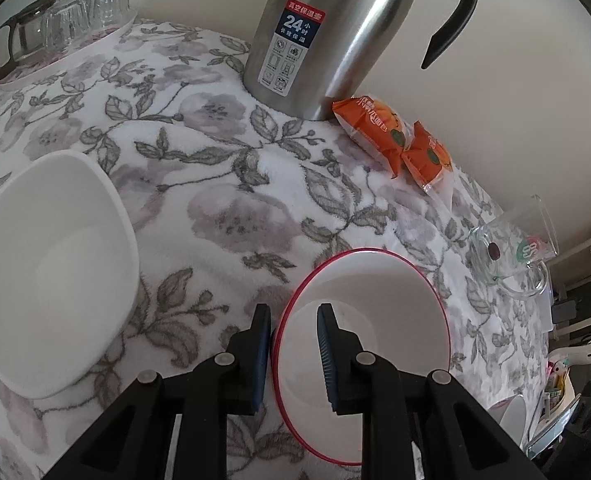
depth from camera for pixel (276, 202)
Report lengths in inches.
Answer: 7.4 in
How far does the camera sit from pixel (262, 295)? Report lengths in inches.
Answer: 6.2 in
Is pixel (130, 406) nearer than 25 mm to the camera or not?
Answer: no
